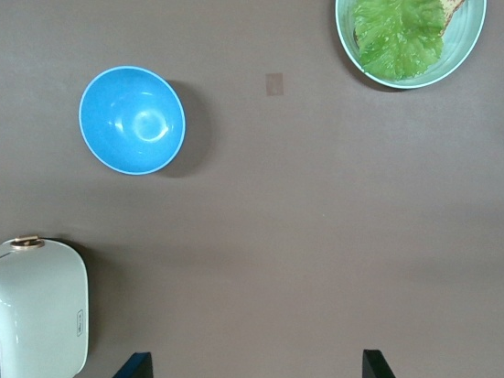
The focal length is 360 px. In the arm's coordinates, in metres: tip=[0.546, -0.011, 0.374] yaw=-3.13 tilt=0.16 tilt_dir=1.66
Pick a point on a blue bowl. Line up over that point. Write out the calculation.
Blue bowl: pixel (131, 112)
Where the gripper would land: (271, 204)
Error right in the picture ~ -0.190 m
Error up in the picture ~ 0.136 m
Picture right, in the arm's axes = (cos(yaw), sin(yaw)) = (cos(-3.13), sin(-3.13)) = (-1.000, -0.012)
Picture up, in the arm's axes = (-sin(yaw), cos(yaw)) = (0.012, -1.000)
Move = error right * picture right + error up * picture up = -0.190 * (-1.000, -0.012) + 0.136 * (0.012, -1.000) = (0.192, -0.134) m
Target = tip + move = (0.546, -0.011) + (0.192, -0.134) = (0.738, -0.145) m
Length of the move = sqrt(0.192**2 + (-0.134)**2) = 0.234 m
Lined up before moving (within 0.02 m)? 0.234 >= 0.02, so no
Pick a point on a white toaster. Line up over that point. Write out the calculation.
White toaster: pixel (36, 275)
Where the gripper would land: (271, 204)
Error right in the picture ~ -0.297 m
Error up in the picture ~ -0.063 m
Picture right, in the arm's axes = (cos(yaw), sin(yaw)) = (cos(-3.13), sin(-3.13)) = (-1.000, -0.012)
Picture up, in the arm's axes = (-sin(yaw), cos(yaw)) = (0.012, -1.000)
Move = error right * picture right + error up * picture up = -0.297 * (-1.000, -0.012) + (-0.063) * (0.012, -1.000) = (0.296, 0.067) m
Target = tip + move = (0.546, -0.011) + (0.296, 0.067) = (0.842, 0.056) m
Length of the move = sqrt(0.296**2 + 0.067**2) = 0.303 m
Lined up before moving (within 0.02 m)? 0.303 >= 0.02, so no
